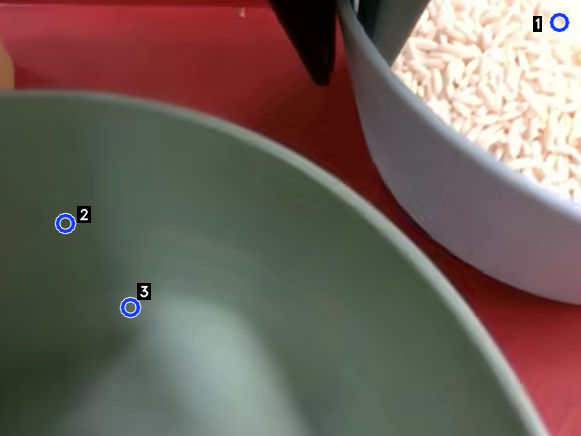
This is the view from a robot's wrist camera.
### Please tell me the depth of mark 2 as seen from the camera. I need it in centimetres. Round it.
7 cm.

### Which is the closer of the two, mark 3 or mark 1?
Mark 3.

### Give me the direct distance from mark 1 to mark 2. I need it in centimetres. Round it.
13 cm.

